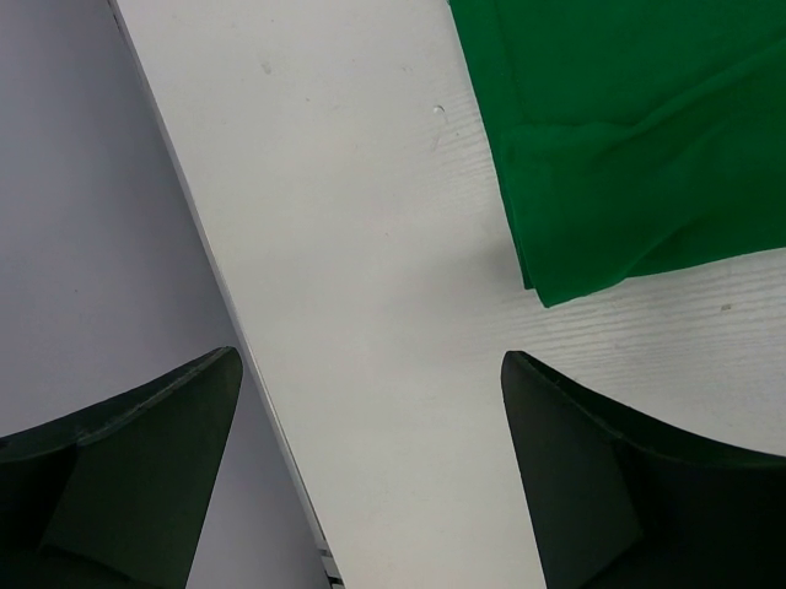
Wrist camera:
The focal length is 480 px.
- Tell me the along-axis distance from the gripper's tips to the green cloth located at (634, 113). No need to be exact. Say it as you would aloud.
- ten centimetres
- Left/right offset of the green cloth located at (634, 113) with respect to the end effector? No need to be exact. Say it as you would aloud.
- right by eleven centimetres
